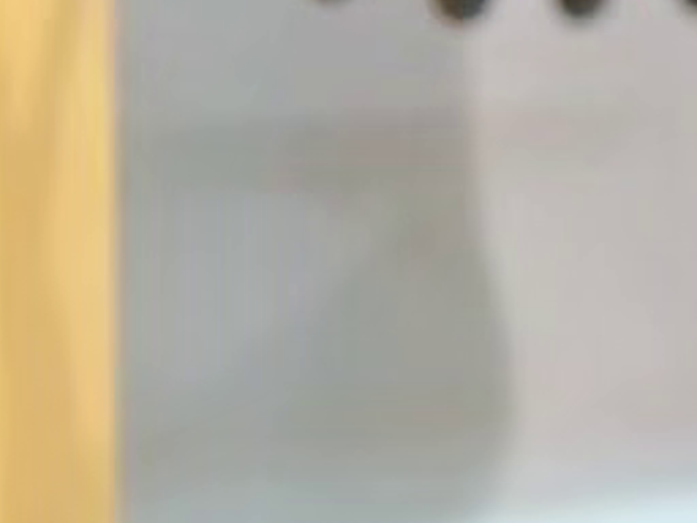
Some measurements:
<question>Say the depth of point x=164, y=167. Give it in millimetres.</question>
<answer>Around 474 mm.</answer>
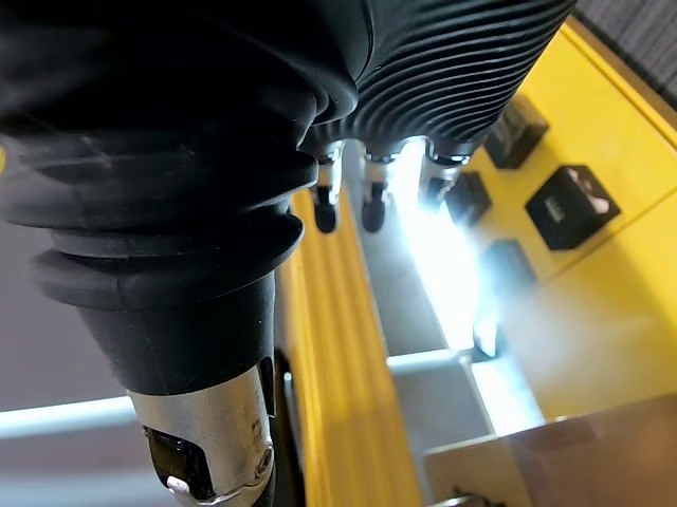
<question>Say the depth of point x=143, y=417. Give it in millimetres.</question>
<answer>Around 77 mm.</answer>
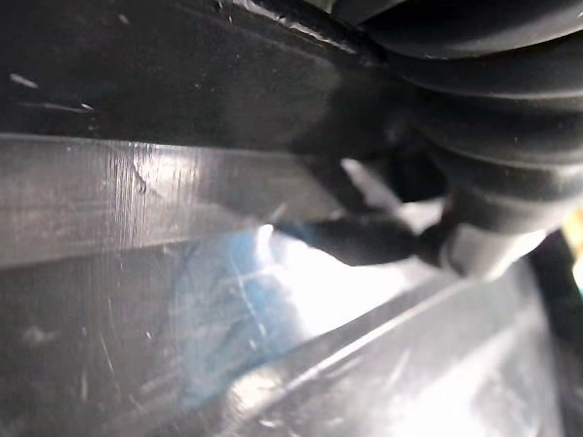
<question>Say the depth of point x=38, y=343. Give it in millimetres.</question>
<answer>Around 88 mm.</answer>
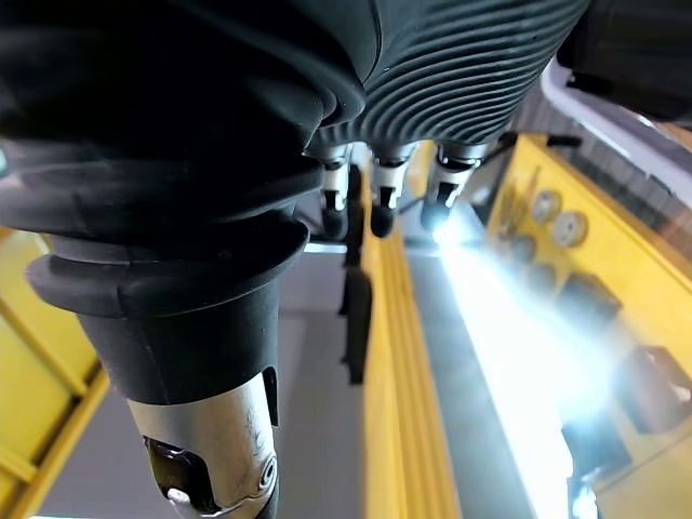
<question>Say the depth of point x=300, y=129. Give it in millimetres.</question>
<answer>Around 61 mm.</answer>
